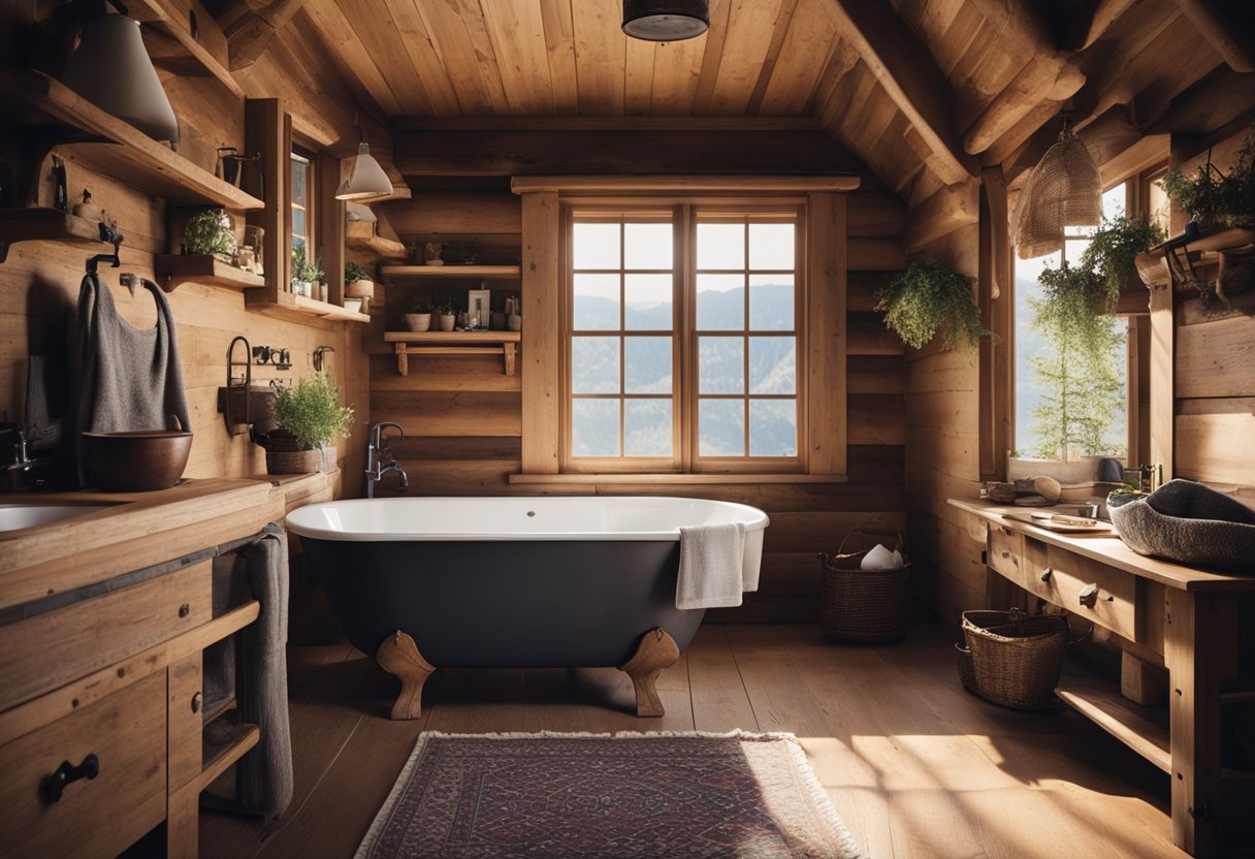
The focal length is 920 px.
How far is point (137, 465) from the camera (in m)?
2.275
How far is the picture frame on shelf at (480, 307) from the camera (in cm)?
477.3
